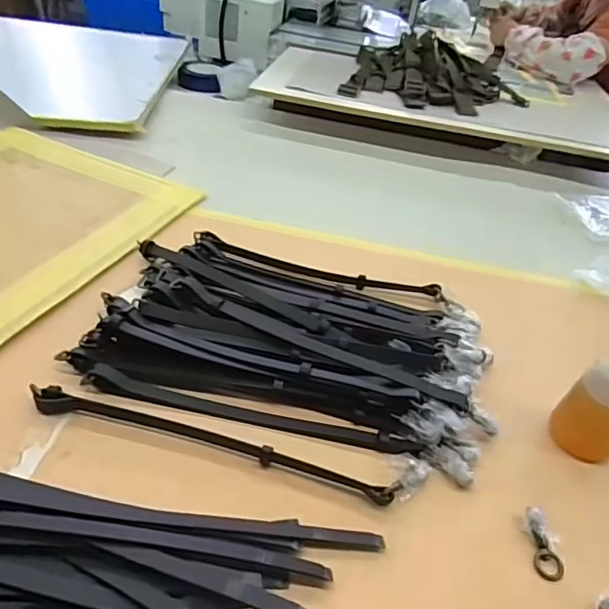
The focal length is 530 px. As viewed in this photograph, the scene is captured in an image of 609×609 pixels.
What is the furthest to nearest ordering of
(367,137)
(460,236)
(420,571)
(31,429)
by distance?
(367,137), (460,236), (31,429), (420,571)

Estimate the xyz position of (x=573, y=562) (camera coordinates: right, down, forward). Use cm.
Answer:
(21.9, 21.0, 43.1)

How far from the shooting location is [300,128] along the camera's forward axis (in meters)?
1.183

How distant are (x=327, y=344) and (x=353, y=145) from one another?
0.709m

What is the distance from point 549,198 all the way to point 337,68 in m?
0.581

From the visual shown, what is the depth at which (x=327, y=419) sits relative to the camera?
530 mm

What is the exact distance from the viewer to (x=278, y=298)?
24.96 inches

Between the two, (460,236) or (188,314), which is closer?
(188,314)

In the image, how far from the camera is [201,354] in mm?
555

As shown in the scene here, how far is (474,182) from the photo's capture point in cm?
104.5

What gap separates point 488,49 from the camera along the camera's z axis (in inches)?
65.61

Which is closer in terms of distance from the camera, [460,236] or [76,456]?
[76,456]

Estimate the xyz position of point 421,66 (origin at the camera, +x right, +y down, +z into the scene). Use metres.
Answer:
(0.271, -0.550, 1.225)

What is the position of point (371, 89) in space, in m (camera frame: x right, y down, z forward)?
(0.149, -0.477, 1.174)

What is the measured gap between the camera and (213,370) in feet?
1.799

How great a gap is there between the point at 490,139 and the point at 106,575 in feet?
3.674

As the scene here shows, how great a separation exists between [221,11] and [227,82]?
313 millimetres

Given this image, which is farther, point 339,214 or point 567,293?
point 339,214

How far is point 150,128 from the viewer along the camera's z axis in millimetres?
1030

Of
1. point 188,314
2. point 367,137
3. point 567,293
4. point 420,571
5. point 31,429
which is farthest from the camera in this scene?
point 367,137

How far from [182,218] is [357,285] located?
295 mm

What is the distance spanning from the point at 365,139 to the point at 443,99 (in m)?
0.186

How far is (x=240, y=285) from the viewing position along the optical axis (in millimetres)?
641
